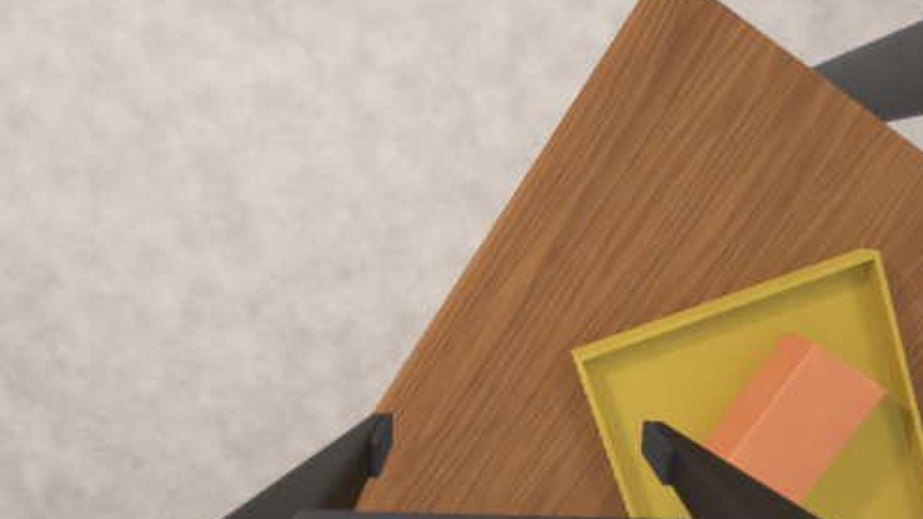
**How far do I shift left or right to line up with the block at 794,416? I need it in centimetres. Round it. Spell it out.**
right: thirteen centimetres

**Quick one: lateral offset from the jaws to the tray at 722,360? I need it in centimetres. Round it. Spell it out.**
right: ten centimetres

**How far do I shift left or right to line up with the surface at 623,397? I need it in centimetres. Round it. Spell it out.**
right: six centimetres

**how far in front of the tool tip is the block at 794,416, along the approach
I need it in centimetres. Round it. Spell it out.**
eight centimetres

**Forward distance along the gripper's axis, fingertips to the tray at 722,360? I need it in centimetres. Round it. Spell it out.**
eleven centimetres

